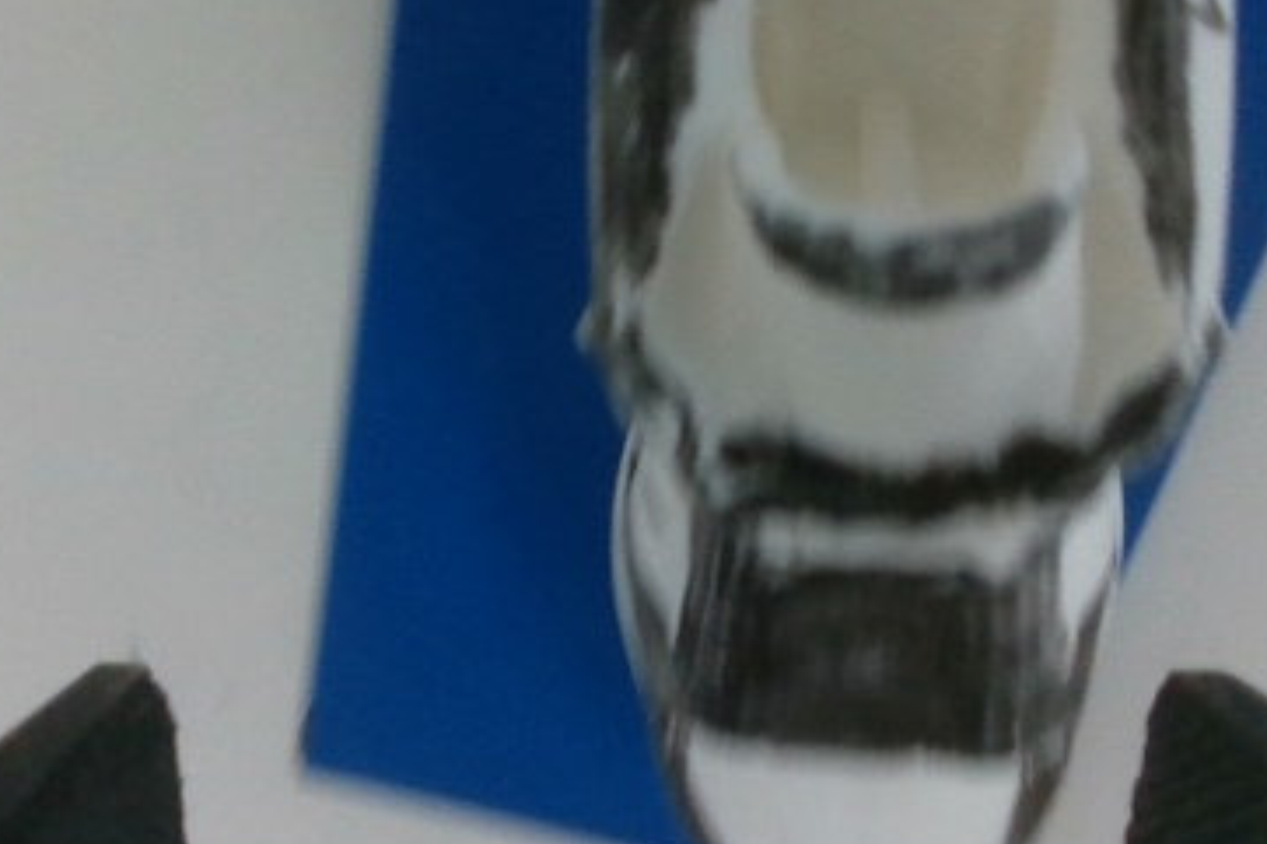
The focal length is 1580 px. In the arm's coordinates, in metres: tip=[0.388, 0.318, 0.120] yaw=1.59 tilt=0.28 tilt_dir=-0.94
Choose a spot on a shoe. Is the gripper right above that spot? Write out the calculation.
Shoe: at (897, 337)
Where the gripper would land: (742, 453)
Gap right in the picture ~ 0.014 m
Gap up in the picture ~ 0.015 m
Picture right, in the arm's axes = (cos(yaw), sin(yaw)) = (cos(1.59), sin(1.59)) = (-0.019, 1.000)
Picture up, in the arm's axes = (-sin(yaw), cos(yaw)) = (-1.000, -0.019)
Move = gap right * picture right + gap up * picture up = 0.014 * (-0.019, 1.000) + 0.015 * (-1.000, -0.019) = (-0.015, 0.014) m
Goal = tip + move = (0.388, 0.318) + (-0.015, 0.014) = (0.373, 0.332) m
Length of the move = sqrt((-0.015)**2 + 0.014**2) = 0.021 m
Lined up (within 0.02 m)? 0.021 >= 0.02, so no
